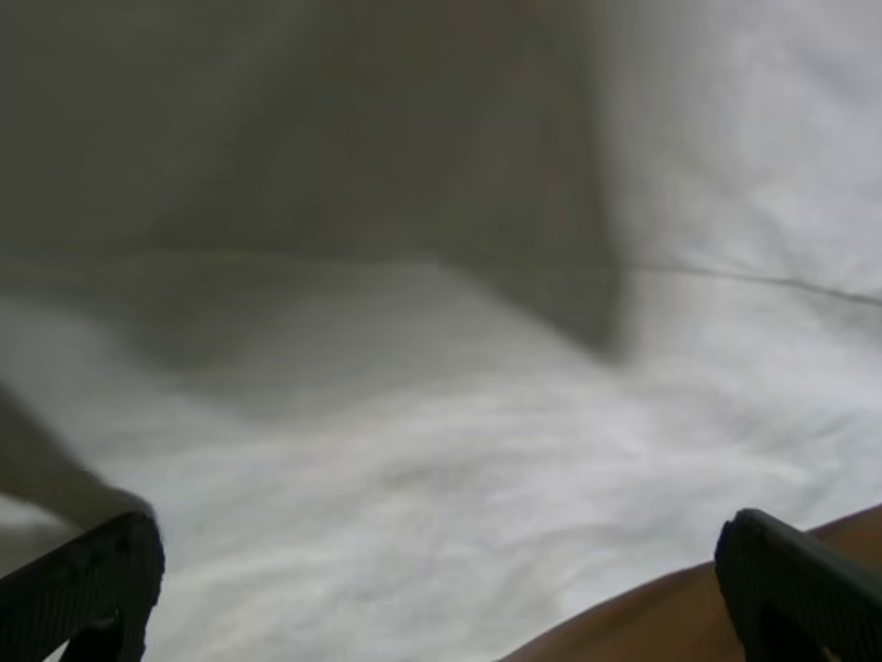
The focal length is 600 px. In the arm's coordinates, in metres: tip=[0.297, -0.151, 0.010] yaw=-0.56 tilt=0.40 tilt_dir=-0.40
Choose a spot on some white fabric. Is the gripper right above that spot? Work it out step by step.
White fabric: pixel (272, 227)
Going straight down, the gripper lands at: (394, 471)
Offset right in the image ~ -0.018 m
Offset up in the image ~ 0.048 m
Image right, in the arm's axes = (cos(yaw), sin(yaw)) = (cos(-0.56), sin(-0.56)) = (0.847, -0.531)
Image up, in the arm's axes = (-sin(yaw), cos(yaw)) = (0.531, 0.847)
Move = offset right * image right + offset up * image up = -0.018 * (0.847, -0.531) + 0.048 * (0.531, 0.847) = (0.010, 0.050) m
Goal = tip + move = (0.297, -0.151) + (0.010, 0.050) = (0.307, -0.101) m
Distance to move = sqrt(0.010**2 + 0.050**2) = 0.051 m
Lined up (within 0.02 m)? 0.051 >= 0.02, so no
